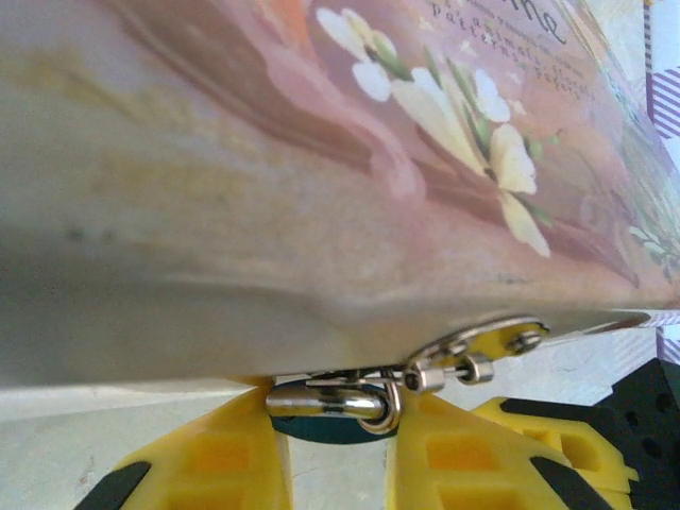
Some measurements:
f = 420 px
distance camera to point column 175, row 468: 6.4 cm
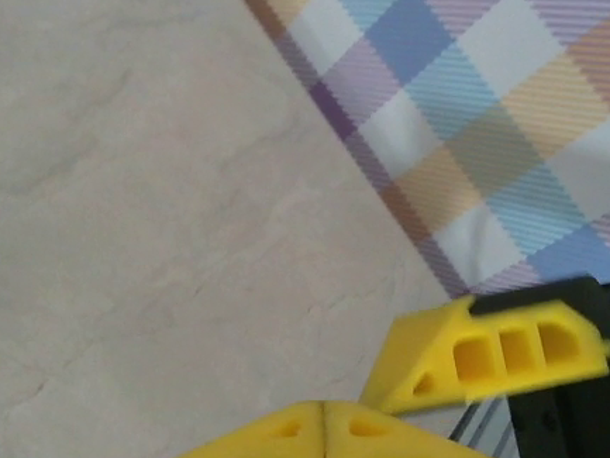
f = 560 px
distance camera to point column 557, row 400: 17.8 cm
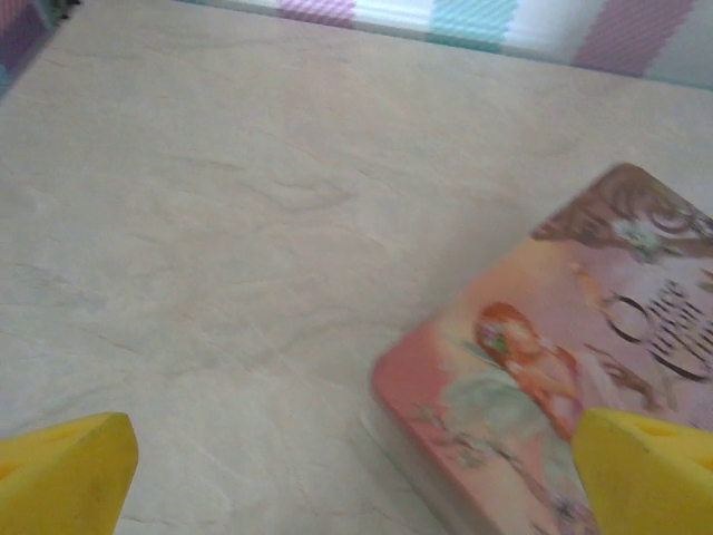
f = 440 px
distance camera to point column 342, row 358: 29.8 cm
